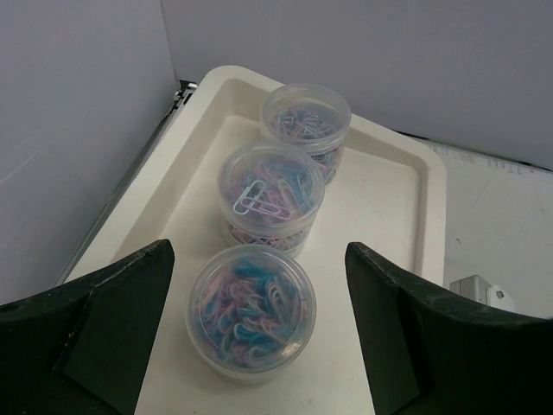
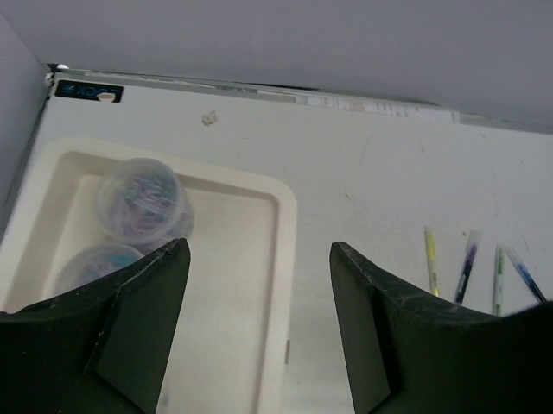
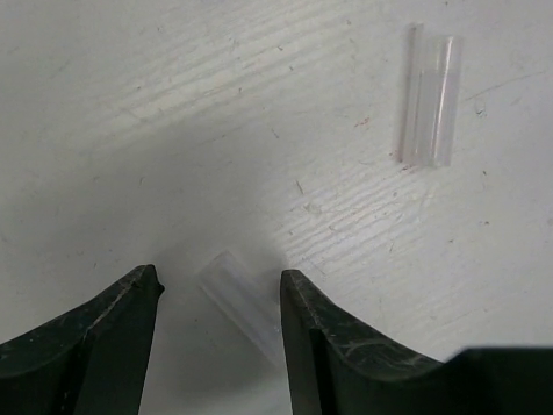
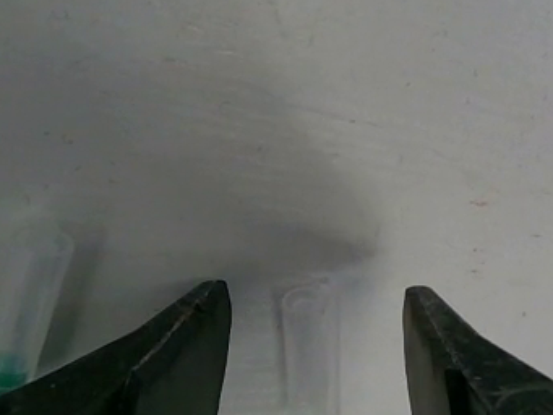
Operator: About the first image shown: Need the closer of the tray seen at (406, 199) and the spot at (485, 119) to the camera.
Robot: the tray seen at (406, 199)
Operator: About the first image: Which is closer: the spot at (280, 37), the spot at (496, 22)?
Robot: the spot at (496, 22)
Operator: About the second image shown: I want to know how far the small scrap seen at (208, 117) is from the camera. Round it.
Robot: 58 centimeters
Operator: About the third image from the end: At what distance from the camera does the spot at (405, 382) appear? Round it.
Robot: 7 centimeters
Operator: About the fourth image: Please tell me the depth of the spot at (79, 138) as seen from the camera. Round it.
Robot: 13 centimeters
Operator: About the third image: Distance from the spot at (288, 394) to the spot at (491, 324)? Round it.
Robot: 8 centimeters
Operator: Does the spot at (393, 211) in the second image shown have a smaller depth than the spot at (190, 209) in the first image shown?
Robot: nope
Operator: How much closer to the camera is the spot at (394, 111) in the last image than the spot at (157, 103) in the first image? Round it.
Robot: 48 centimeters
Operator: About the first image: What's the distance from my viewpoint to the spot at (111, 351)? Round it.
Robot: 10 centimeters
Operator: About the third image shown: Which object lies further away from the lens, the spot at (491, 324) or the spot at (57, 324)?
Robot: the spot at (491, 324)
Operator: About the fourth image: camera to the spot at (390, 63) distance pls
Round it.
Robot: 14 centimeters
